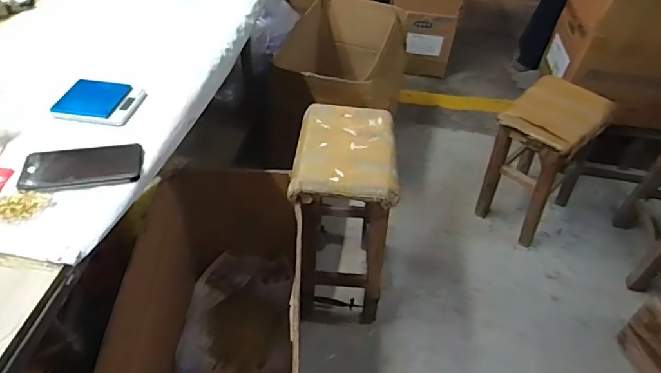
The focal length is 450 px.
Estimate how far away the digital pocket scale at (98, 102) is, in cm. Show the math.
Edge pixels: (50, 112), (146, 93)
True size ≈ 17.1 cm
Size in the image = √((146 − 50)² + (112 − 93)²) = 98 px
Distance from the camera = focal length × true size ÷ size in the image = 450 × 17.1 ÷ 98 = 78.5 cm
